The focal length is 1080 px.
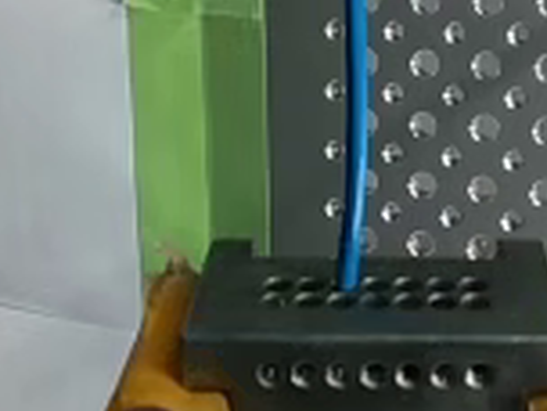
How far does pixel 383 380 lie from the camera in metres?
0.110

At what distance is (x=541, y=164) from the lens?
1.107 feet

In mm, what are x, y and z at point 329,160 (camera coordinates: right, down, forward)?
(19, -15, 363)

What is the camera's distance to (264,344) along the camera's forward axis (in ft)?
0.364

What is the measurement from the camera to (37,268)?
0.415m

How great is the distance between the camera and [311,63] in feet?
1.173

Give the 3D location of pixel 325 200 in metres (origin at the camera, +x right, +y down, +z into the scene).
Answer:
(0.018, -0.002, 0.366)

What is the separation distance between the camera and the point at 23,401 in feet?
1.427

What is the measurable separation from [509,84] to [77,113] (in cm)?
15.5

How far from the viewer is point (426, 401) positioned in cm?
11.1

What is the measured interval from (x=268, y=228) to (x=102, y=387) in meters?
0.096

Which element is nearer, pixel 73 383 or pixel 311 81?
pixel 311 81

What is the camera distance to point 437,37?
13.40 inches

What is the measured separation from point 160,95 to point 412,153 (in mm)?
91

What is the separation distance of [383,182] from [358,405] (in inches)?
9.79

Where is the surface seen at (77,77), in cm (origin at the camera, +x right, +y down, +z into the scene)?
(-6.9, -4.5, 39.0)

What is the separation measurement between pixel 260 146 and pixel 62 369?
12.3cm

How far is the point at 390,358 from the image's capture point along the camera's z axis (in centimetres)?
11.0

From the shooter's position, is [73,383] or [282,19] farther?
[73,383]
